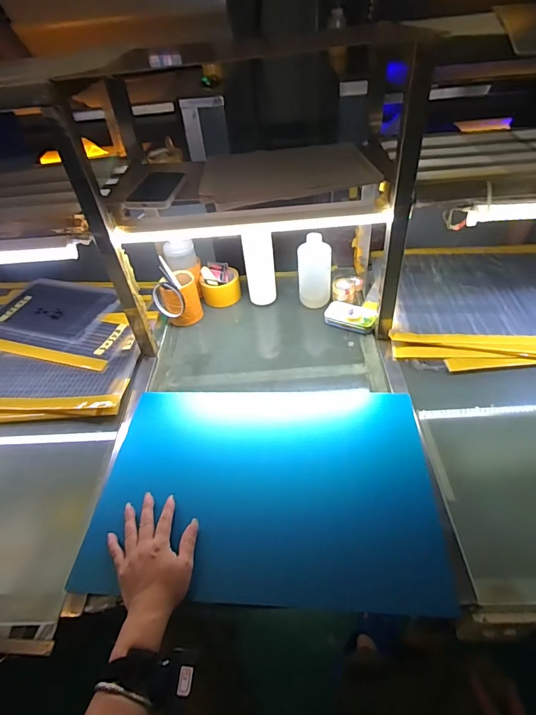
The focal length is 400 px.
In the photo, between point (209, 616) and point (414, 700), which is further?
point (209, 616)

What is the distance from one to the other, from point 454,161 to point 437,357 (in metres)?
0.354

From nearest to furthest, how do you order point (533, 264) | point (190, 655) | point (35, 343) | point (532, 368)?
point (190, 655) < point (532, 368) < point (35, 343) < point (533, 264)

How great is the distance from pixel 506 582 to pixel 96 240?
2.566ft

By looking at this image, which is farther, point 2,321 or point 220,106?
point 220,106

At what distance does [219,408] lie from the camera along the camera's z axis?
721 mm

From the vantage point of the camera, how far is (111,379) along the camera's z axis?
0.768 meters

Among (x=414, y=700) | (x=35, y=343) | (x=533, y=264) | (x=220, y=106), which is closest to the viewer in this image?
(x=414, y=700)

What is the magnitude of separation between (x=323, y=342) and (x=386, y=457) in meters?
0.400

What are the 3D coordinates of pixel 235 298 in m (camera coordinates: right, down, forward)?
(-0.080, -0.144, 0.969)

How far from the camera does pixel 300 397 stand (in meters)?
0.751

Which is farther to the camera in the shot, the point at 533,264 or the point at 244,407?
the point at 533,264

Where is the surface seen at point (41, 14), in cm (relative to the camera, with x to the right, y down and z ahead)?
(-95.4, -144.6, 167.0)

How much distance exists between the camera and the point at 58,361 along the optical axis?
838 millimetres

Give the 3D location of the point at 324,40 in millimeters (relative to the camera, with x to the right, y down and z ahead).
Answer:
(262, -1467, 1831)

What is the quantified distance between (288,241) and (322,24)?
1.665 m

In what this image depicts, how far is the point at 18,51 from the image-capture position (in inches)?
45.50

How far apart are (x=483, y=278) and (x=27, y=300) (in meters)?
1.128

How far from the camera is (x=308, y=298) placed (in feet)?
3.030

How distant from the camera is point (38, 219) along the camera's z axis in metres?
1.272

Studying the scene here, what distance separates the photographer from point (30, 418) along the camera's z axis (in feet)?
2.406

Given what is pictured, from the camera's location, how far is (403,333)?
0.817 metres

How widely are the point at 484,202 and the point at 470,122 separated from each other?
1.326m
